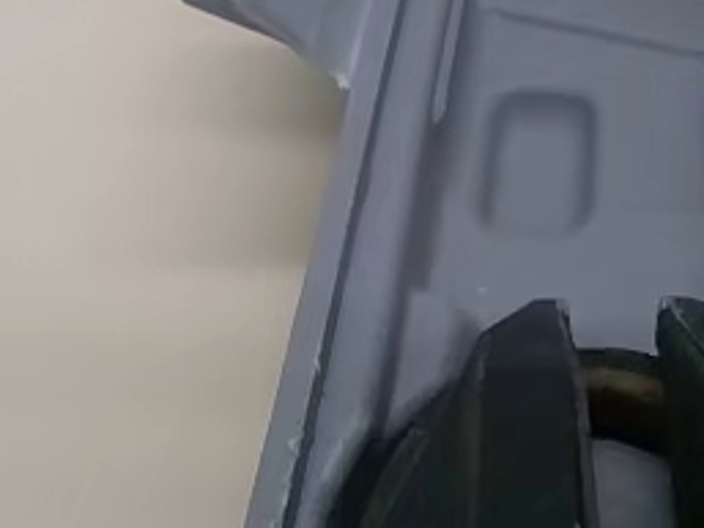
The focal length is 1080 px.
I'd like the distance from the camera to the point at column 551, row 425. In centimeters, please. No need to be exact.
7
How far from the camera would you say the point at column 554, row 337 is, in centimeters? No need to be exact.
9
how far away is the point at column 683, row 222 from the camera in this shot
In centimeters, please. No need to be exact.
11
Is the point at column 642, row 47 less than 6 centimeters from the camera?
No.
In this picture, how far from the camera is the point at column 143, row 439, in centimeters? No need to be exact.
12
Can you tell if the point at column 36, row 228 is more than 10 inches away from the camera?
No.
